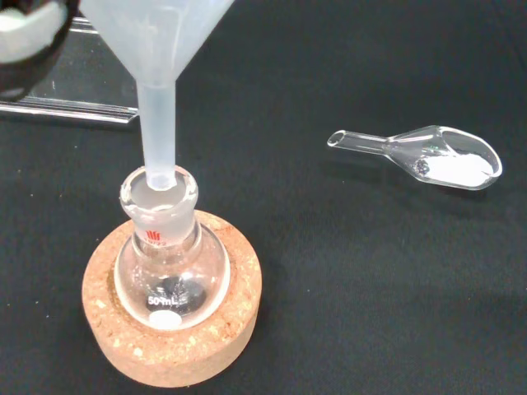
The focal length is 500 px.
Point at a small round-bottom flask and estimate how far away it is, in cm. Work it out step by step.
Pixel: (173, 267)
Edge pixels: (122, 248), (224, 248)
Size in pixels = 224 - 122 = 102 px
True size ≈ 4.4 cm
Distance from the camera = focal length × true size / size in pixels = 500 × 4.4 / 102 = 21.6 cm
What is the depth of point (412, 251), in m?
0.284
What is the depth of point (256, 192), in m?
0.299
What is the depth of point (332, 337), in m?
0.247
